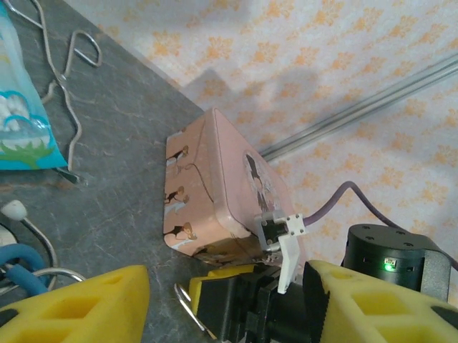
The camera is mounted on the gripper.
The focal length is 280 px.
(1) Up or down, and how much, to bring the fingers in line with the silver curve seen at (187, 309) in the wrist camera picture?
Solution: 0.185 m down
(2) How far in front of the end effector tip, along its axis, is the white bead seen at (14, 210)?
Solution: 0.082 m
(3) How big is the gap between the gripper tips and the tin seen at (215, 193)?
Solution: 0.208 m
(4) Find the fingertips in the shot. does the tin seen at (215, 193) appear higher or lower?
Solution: higher
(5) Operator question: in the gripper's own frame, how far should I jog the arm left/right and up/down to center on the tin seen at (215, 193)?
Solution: 0.015 m left, 0.079 m down
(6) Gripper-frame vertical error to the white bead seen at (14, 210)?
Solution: 0.030 m down
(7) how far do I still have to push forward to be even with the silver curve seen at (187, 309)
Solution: 0.132 m
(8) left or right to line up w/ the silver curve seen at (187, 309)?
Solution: left
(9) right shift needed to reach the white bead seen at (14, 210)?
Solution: no
